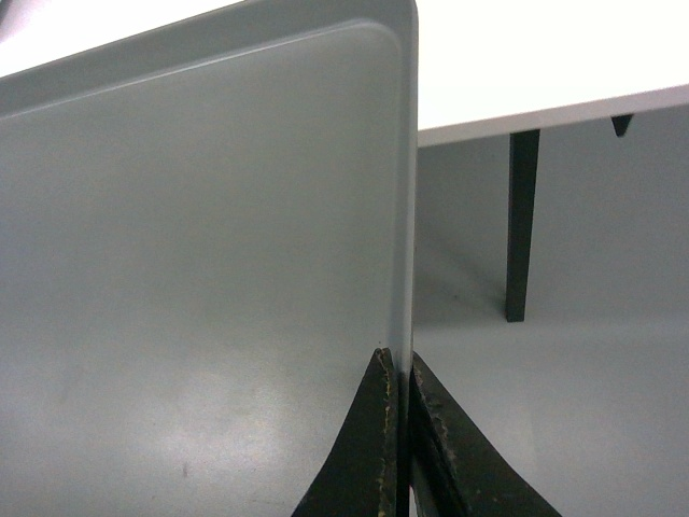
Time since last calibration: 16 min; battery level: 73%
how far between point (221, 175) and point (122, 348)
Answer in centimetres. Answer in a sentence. The vector from point (221, 175) to point (122, 348) has a length of 7.0 centimeters.
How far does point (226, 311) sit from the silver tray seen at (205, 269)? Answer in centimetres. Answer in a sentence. From the silver tray seen at (205, 269) to point (226, 311) it is 1.9 centimeters.
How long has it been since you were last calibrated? It has been 16 minutes since my last calibration.
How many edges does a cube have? A cube has 12 edges.
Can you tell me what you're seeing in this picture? I see a smooth grey tray-like panel with a rounded corner filling the left side, a white surface with a dark leg-like piece under it at the upper right, and dark gripper fingers at the bottom.
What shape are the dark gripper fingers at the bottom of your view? Tapered, coming to a point
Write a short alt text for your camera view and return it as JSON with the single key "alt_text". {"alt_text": "Close view of a smooth grey panel with a raised rim, beside a white surface and dark gripper fingers."}
